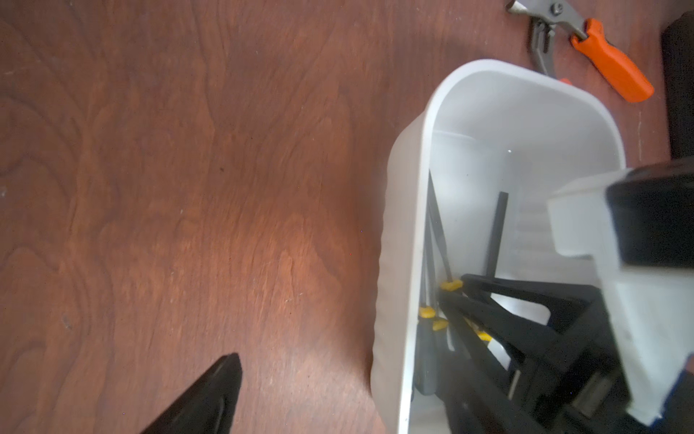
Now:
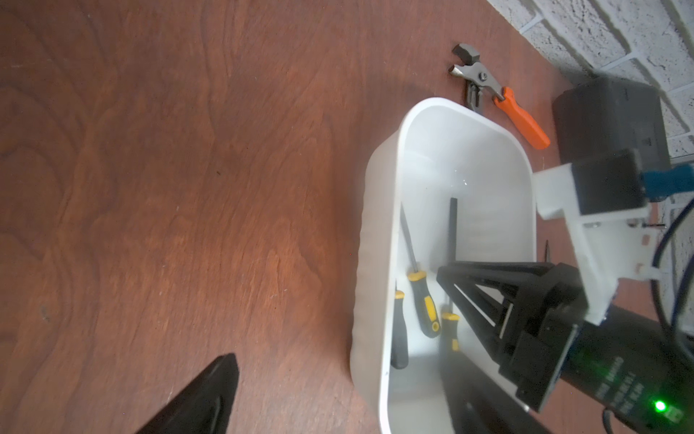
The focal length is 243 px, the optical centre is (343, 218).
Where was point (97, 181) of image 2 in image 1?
[99, 188]
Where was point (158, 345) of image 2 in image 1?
[174, 352]
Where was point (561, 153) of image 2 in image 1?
[669, 102]
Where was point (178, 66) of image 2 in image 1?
[169, 49]
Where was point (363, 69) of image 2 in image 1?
[389, 23]
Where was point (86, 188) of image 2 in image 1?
[90, 196]
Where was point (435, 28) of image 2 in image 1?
out of view
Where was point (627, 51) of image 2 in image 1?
out of view
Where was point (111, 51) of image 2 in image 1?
[98, 41]
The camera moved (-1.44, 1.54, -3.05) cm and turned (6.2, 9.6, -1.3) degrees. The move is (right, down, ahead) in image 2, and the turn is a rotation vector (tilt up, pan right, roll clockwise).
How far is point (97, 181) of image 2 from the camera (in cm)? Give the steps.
Same point in image 1: (99, 188)
Lens distortion: small
Without the rotation = (99, 188) rotated by (-6.2, -9.6, 1.3) degrees = (4, 204)
Parallax in x = 4 - 97 = -93 px
Pixels from centre = 4 - 343 = -339 px
Depth = (focal length · move right - pixels from centre · move ahead) / parallax = (243 · (-1.44) - (-339) · (-3.05)) / (-93) = (-349.92 - 1033.95) / (-93) = -1383.87 / (-93) = 14.9 cm
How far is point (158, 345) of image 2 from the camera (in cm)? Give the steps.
Same point in image 1: (174, 352)
Lens distortion: small, but non-square pixels can throw off triangulation
Depth by eye ≈ 15.4 cm
